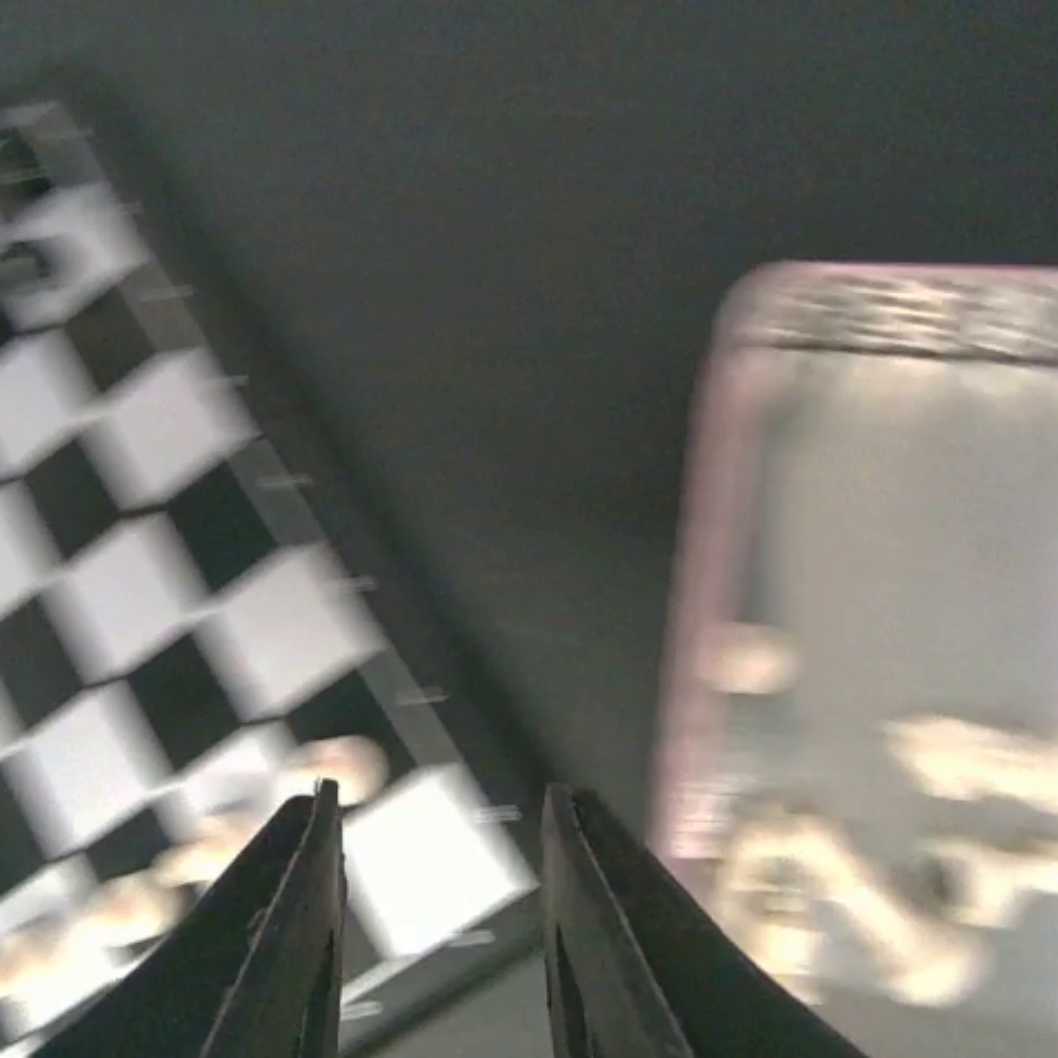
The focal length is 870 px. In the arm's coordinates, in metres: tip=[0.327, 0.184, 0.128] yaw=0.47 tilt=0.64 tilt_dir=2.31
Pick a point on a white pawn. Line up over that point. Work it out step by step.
White pawn: at (350, 761)
Going straight down, the gripper lands at: (535, 755)
Gap right in the picture ≈ -0.042 m
Gap up in the picture ≈ -0.001 m
Picture right, in the arm's axes = (cos(yaw), sin(yaw)) = (cos(0.47), sin(0.47)) = (0.892, 0.453)
Picture up, in the arm's axes = (-sin(yaw), cos(yaw)) = (-0.453, 0.892)
Move = gap right × picture right + gap up × picture up = -0.042 × (0.892, 0.453) + (-0.001) × (-0.453, 0.892) = (-0.037, -0.020) m
Goal = tip + move = (0.327, 0.184) + (-0.037, -0.020) = (0.290, 0.164) m
Length of the move = √((-0.037)² + (-0.020)²) = 0.042 m
Lined up before moving (within 0.02 m)? 0.042 ≥ 0.02, so no
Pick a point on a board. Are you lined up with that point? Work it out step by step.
Board: at (50, 634)
Going straight down, the gripper lands at: (535, 755)
Gap right in the picture ≈ -0.126 m
Gap up in the picture ≈ 0.029 m
Picture right, in the arm's axes = (cos(yaw), sin(yaw)) = (cos(0.47), sin(0.47)) = (0.892, 0.453)
Picture up, in the arm's axes = (-sin(yaw), cos(yaw)) = (-0.453, 0.892)
Move = gap right × picture right + gap up × picture up = -0.126 × (0.892, 0.453) + 0.029 × (-0.453, 0.892) = (-0.126, -0.031) m
Goal = tip + move = (0.327, 0.184) + (-0.126, -0.031) = (0.201, 0.153) m
Length of the move = √((-0.126)² + (-0.031)²) = 0.130 m
Lined up (within 0.02 m)? 0.130 ≥ 0.02, so no
